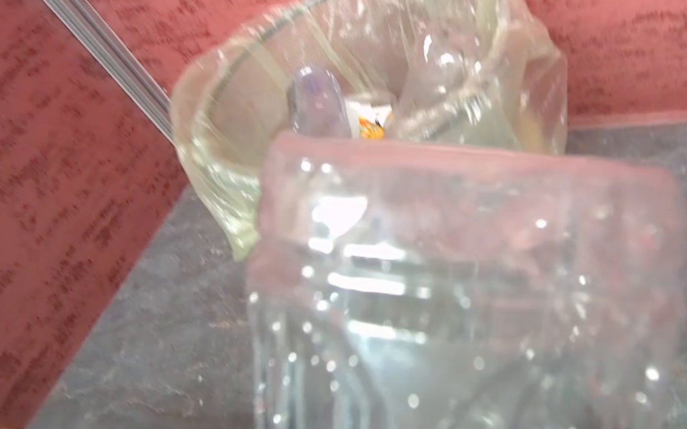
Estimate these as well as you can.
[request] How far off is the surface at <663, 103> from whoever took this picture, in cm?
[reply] 51.4 cm
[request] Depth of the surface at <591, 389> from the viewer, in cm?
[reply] 5.9 cm
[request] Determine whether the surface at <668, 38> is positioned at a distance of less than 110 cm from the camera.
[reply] Yes
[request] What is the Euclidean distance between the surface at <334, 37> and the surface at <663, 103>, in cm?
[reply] 42.6 cm
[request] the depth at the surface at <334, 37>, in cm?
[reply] 46.9 cm
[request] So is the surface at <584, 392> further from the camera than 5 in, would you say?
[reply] No
